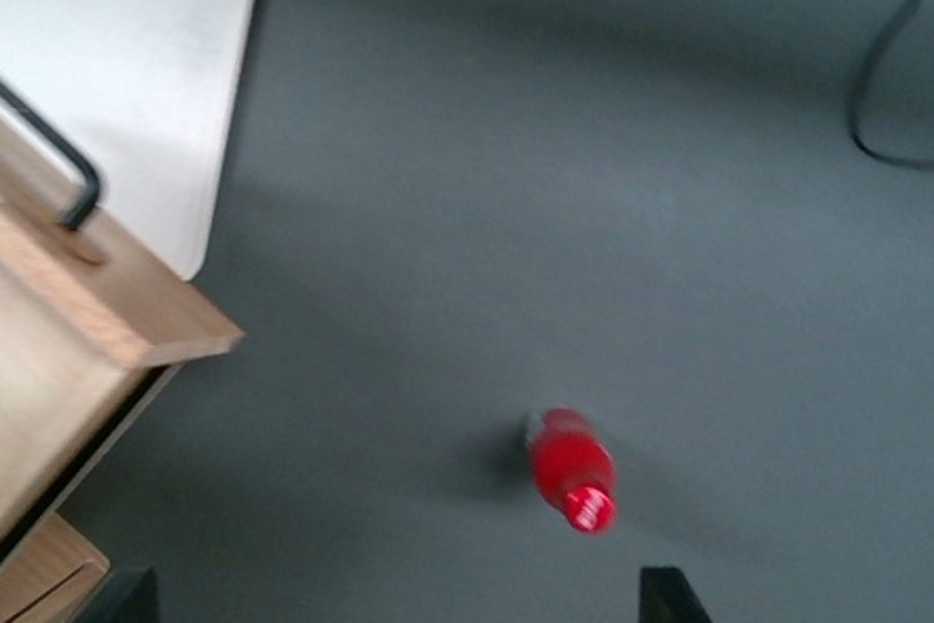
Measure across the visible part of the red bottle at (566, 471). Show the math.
True size ~ 4.9 cm
Edges: (536, 478), (613, 463)
Apparent size = sqrt((613 - 536)**2 + (478 - 463)**2) = 78 px
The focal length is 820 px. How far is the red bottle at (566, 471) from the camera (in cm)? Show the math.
Distance from the camera = focal length * true size / apparent size = 820 * 4.9 / 78 = 51.5 cm
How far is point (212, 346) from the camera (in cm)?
43.3
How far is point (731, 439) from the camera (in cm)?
63.9
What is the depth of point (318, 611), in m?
0.657
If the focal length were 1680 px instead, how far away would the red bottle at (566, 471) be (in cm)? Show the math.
Distance from the camera = focal length * true size / apparent size = 1680 * 4.9 / 78 = 105.5 cm
